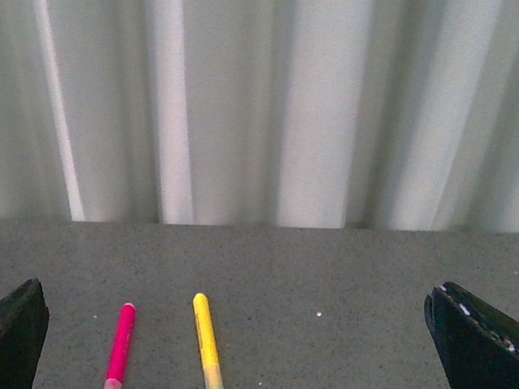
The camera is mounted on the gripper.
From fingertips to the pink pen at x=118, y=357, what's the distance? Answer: 14.6 in
